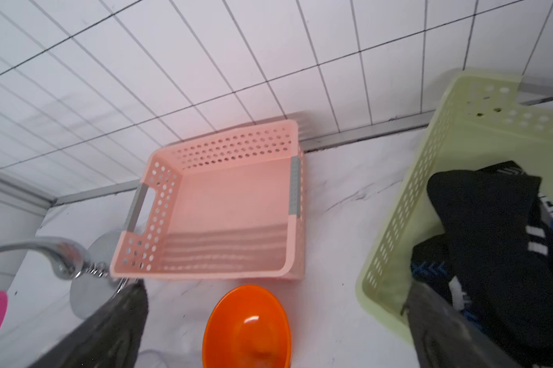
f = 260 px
- Does the pink basket @ x=233, y=146 lie to the left of the claw here?
- yep
- Which lateral direction decreases the gripper's distance from the orange bowl @ x=247, y=333?
- left
- Using the pink basket @ x=233, y=146 as the origin, is the orange bowl @ x=247, y=333 up or down along the image's vertical axis?
- down
